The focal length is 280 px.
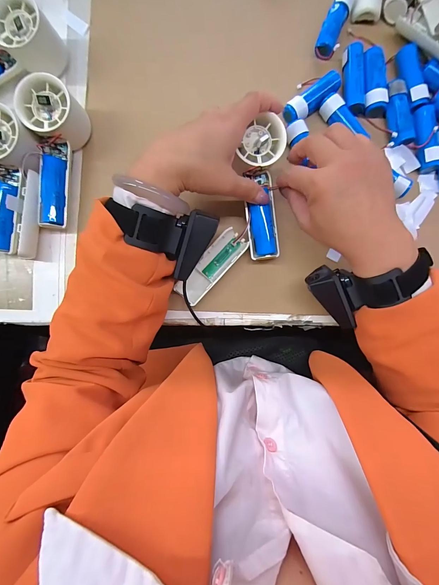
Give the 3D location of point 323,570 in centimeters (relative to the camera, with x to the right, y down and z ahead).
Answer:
(5.4, 14.4, 14.3)

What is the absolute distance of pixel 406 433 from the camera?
0.692ft

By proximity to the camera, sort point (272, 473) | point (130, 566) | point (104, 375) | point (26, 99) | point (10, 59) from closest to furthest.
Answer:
point (130, 566)
point (272, 473)
point (104, 375)
point (26, 99)
point (10, 59)

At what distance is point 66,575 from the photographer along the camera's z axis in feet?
0.41

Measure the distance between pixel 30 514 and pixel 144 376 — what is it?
15.6cm

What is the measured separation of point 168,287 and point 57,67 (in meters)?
0.30

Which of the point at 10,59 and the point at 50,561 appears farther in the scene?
the point at 10,59

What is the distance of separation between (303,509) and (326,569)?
41 mm

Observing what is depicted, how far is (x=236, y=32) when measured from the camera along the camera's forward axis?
366 mm

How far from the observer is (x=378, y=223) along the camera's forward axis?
0.24 m

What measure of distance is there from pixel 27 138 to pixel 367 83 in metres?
0.39

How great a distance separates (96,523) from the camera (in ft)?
0.47

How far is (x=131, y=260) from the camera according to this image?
0.24 meters

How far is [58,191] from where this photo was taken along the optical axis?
30.9 centimetres

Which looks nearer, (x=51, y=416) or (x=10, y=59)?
(x=51, y=416)

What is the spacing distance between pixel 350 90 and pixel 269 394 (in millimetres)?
355

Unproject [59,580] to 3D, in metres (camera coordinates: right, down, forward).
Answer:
(-0.072, 0.129, 0.123)

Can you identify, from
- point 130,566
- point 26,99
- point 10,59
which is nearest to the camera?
point 130,566

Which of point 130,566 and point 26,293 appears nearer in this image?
point 130,566

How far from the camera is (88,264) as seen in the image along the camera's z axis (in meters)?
0.24

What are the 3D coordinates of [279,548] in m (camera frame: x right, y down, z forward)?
(0.033, 0.139, 0.150)

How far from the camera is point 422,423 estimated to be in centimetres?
26.1

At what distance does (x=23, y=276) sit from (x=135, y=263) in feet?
0.58
